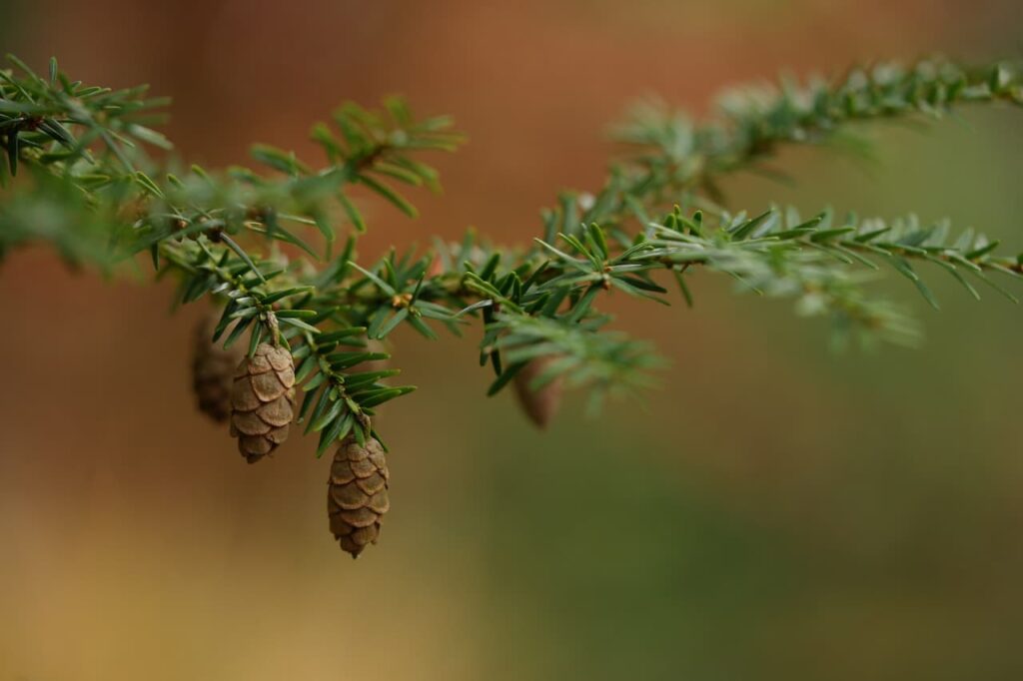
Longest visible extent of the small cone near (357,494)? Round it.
I'd say 2 cm.

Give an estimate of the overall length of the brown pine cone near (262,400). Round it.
It comes to about 2 cm.

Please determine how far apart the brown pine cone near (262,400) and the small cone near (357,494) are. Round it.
Around 2 cm, point to point.

